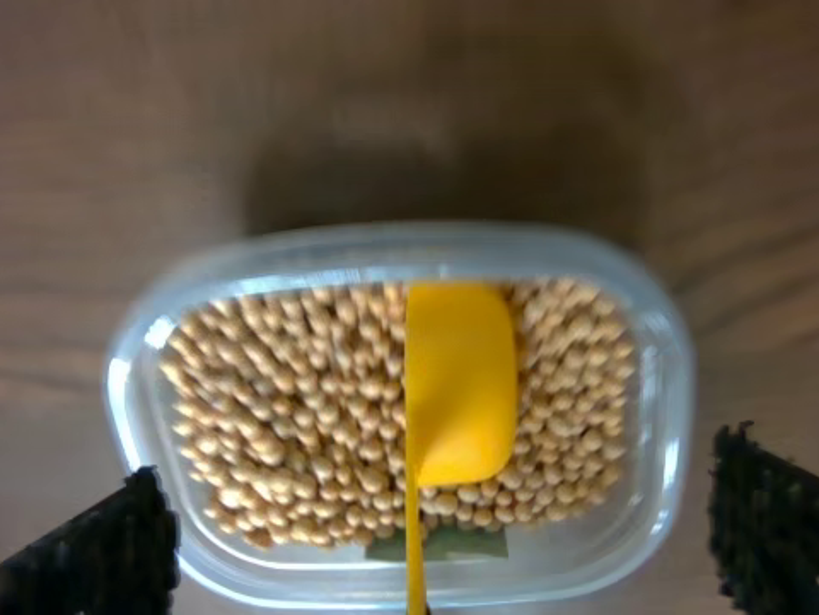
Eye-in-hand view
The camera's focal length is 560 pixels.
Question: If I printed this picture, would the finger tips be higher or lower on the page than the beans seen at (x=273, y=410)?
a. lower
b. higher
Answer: a

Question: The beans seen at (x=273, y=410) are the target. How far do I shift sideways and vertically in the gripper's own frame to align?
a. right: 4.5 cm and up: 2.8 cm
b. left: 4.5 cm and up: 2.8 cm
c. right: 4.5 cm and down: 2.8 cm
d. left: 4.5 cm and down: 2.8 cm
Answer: d

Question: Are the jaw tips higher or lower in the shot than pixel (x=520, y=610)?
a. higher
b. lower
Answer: a

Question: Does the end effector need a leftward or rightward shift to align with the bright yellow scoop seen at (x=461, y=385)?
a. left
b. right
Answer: b

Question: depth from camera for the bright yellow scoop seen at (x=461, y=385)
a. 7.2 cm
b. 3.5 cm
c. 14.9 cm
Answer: c

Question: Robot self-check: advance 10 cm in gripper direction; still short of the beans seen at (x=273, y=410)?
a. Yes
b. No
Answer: b

